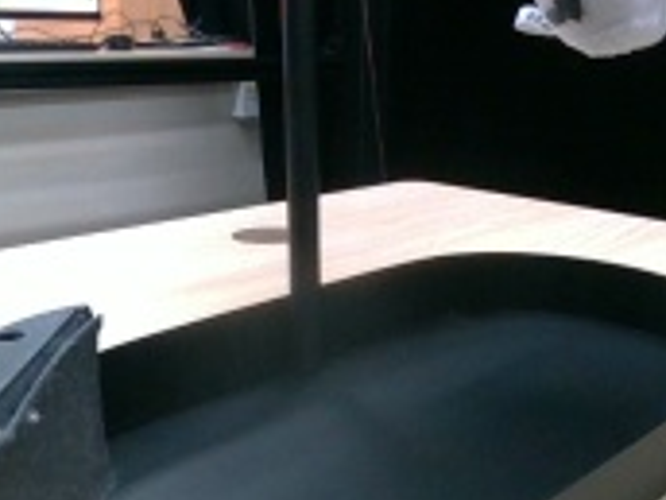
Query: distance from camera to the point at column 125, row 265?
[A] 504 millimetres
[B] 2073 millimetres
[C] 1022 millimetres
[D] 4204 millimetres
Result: [A]
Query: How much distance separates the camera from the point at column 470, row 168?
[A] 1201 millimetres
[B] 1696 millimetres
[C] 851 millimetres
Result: [A]
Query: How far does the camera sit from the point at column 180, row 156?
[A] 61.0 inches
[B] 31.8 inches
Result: [A]
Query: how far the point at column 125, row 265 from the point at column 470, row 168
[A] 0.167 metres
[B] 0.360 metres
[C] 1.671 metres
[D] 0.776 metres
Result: [D]
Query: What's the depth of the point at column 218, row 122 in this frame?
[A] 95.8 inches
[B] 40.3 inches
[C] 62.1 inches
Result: [C]
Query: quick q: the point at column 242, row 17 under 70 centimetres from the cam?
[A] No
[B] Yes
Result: [A]
